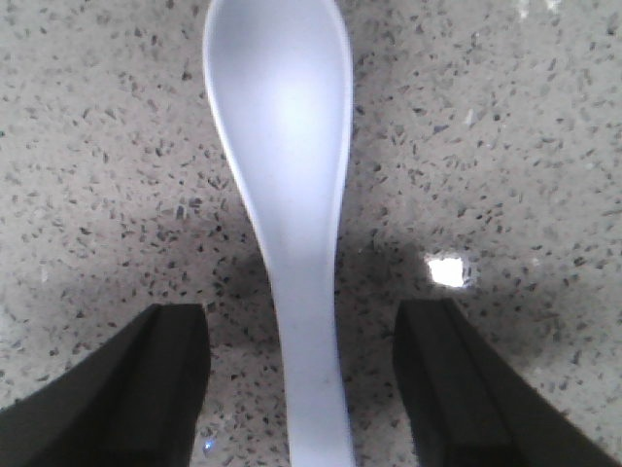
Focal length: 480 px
Query: Find the distance between the surface at (537, 27) and the surface at (213, 72).
Result: 9.1 centimeters
Query: So how far away from us is the surface at (213, 72) in this picture?
Result: 12.4 centimeters
Query: Find the distance between the surface at (537, 27) and the camera.
Result: 13.6 centimeters
Query: Is the surface at (322, 331) in excess of 6 centimeters from the lens?
Result: yes
Query: What's the z-distance of the surface at (333, 403) from the camera?
Result: 13.0 centimeters
Query: Quick one: depth of the surface at (228, 278)?
Result: 14.3 centimeters
